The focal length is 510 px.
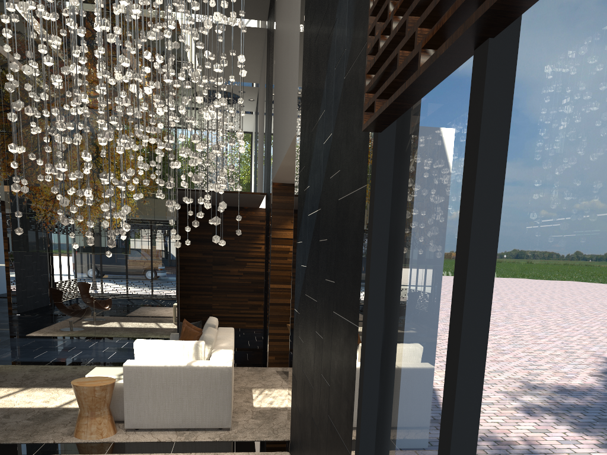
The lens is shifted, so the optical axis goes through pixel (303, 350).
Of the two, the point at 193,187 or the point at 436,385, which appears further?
the point at 193,187

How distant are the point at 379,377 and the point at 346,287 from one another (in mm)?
688

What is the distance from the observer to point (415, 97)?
4.09 feet

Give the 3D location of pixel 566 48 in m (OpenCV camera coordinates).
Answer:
(0.40, -0.46, 0.77)

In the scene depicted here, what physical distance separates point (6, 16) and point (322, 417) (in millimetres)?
2573

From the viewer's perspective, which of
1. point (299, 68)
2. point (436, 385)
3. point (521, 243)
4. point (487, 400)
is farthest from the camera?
point (299, 68)

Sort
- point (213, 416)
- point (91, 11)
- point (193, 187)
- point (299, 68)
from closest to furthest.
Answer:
point (299, 68) → point (213, 416) → point (91, 11) → point (193, 187)

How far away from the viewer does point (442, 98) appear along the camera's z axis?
1.24 metres

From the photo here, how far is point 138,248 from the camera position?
877 cm

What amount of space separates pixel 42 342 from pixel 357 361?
8.26m

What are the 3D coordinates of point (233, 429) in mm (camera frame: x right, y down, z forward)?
(-706, 800, 5136)

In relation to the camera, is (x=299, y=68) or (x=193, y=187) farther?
(x=193, y=187)

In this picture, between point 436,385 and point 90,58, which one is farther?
point 90,58

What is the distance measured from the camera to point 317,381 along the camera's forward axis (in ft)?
10.2

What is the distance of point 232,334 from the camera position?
22.4ft

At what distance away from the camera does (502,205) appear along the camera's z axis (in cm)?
96

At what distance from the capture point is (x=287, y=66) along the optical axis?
5.35 meters

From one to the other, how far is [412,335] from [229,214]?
10.9 m

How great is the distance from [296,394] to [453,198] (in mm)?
3122

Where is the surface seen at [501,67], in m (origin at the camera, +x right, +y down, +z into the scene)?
(0.35, -0.50, 0.91)

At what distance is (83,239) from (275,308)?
3.10m

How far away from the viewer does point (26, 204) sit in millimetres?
7570

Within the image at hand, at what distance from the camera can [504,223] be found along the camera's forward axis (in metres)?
0.95
